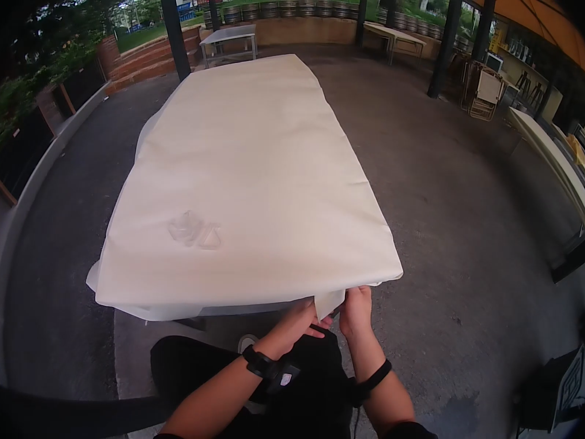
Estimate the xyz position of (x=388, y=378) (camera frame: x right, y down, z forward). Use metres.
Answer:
(0.173, 0.284, 0.301)

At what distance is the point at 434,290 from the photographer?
2.774 ft

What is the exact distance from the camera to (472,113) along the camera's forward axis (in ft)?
6.140

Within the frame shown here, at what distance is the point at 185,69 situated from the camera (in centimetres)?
148.9

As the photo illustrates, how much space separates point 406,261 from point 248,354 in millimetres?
859

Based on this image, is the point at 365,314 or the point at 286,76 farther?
the point at 286,76

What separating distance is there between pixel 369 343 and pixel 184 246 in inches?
14.41

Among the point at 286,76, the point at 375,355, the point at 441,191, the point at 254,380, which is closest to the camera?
the point at 254,380

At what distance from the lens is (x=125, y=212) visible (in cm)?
41.8

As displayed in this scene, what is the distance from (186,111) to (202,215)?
49.4cm

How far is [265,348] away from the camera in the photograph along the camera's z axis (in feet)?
1.012

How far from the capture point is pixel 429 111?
1.785m

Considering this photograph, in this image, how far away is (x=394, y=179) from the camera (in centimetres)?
116.2

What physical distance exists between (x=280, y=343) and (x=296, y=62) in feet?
3.582

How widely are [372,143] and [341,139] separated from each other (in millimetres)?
909

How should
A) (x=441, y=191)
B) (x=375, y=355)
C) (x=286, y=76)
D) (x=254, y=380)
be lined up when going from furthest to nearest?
(x=441, y=191) > (x=286, y=76) > (x=375, y=355) > (x=254, y=380)

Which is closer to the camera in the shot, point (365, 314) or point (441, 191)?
point (365, 314)

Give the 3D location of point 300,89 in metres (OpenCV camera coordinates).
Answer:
(0.028, -0.463, 0.702)

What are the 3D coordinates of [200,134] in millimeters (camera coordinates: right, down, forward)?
(-254, -236, 551)

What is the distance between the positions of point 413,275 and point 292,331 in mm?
788

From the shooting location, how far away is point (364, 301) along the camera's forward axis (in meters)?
0.367

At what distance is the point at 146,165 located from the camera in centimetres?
49.8
